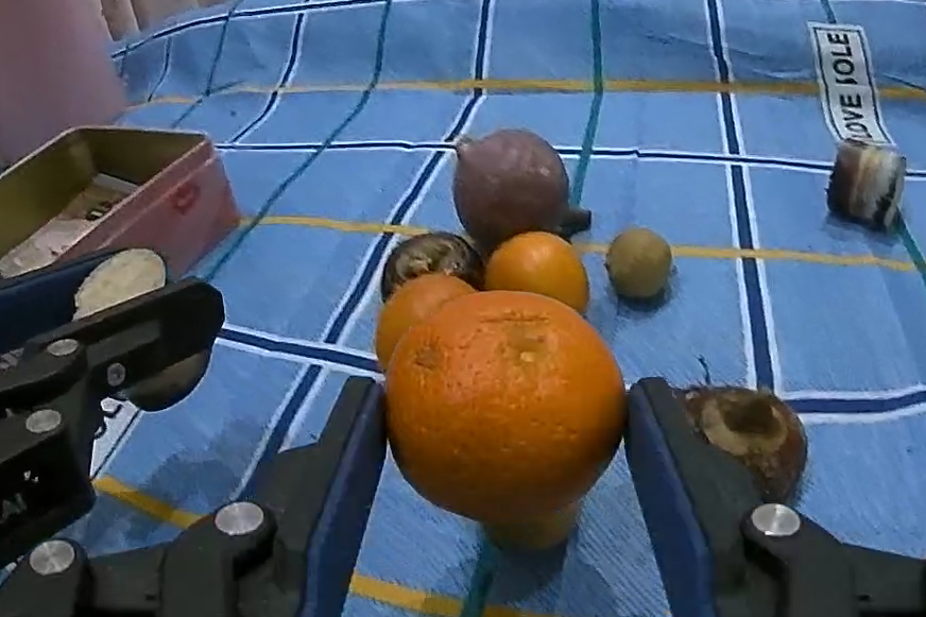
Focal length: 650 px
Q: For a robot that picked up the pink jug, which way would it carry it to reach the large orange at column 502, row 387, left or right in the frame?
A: Right.
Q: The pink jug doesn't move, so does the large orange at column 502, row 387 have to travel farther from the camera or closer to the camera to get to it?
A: Farther.
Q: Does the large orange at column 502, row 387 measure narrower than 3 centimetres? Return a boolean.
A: False
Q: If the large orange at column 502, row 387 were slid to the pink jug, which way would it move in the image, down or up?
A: Up.
